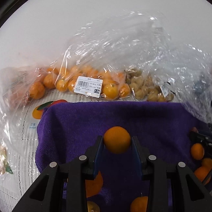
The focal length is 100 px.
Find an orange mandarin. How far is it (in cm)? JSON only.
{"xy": [117, 139], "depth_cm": 10.9}
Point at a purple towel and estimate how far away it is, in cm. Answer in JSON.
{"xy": [115, 115], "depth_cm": 16.4}
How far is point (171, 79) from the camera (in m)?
0.200
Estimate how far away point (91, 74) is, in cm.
19.8
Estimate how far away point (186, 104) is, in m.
0.191
